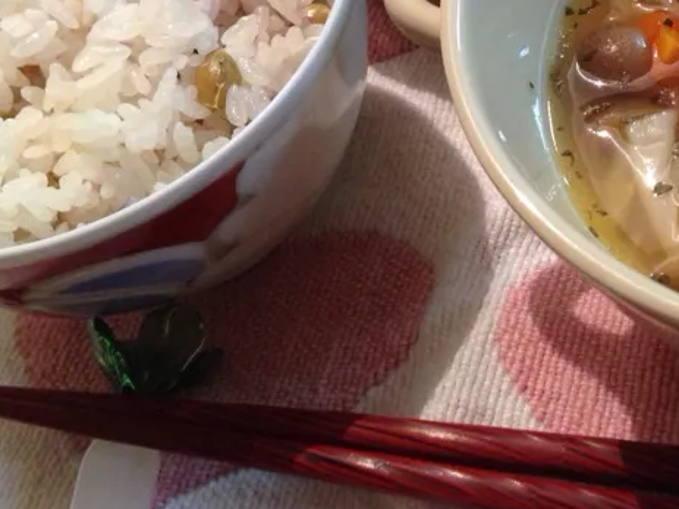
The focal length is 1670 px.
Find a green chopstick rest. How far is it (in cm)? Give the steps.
Position in the image: (156, 352)
Opposite edges: (93, 354), (219, 351)
Apparent size = √((219 − 93)² + (354 − 351)²) = 126 px
Actual size ≈ 2.5 cm
Depth = focal length × actual size ÷ apparent size = 1670 × 2.5 ÷ 126 = 33.1 cm
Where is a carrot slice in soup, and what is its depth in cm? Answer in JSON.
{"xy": [675, 35], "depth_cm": 33.7}
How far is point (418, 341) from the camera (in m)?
0.33
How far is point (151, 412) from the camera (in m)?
0.32
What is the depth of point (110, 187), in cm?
33.9
